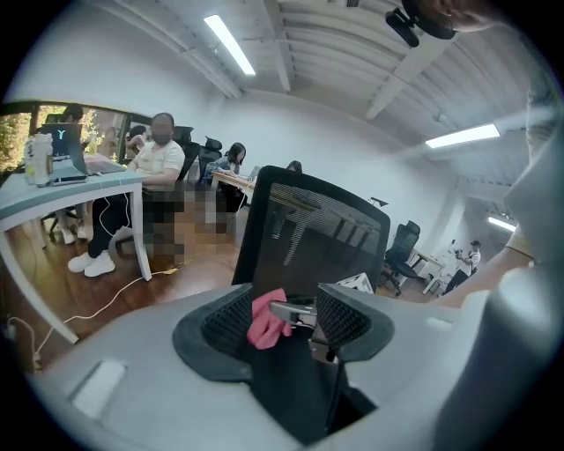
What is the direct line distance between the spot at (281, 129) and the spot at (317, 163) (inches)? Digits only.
39.3
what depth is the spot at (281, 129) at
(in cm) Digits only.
234.4
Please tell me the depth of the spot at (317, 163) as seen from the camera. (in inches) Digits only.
95.5
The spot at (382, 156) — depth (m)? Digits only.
2.122
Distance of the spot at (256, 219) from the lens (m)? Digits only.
0.305
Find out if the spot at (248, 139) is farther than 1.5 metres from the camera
Yep.
